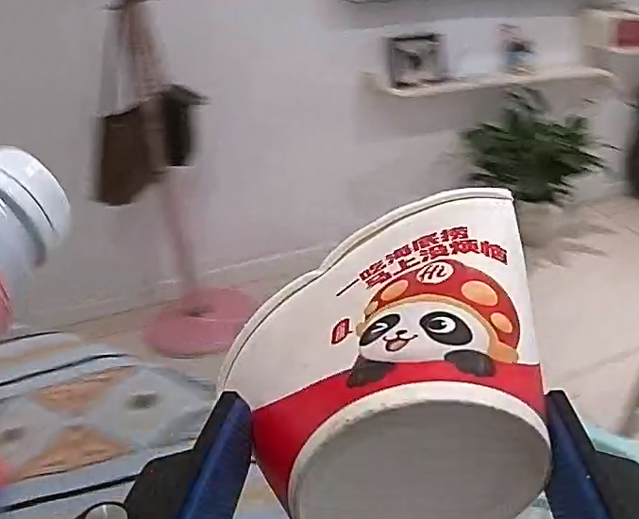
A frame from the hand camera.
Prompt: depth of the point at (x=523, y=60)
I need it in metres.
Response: 1.950 m

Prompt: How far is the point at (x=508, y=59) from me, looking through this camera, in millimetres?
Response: 1954 mm

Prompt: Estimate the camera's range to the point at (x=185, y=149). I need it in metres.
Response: 1.589 m

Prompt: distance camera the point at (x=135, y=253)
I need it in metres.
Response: 1.930 m

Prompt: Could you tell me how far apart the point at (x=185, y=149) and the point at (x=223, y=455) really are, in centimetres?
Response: 156.9 cm

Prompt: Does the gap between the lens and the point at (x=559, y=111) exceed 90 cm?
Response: yes

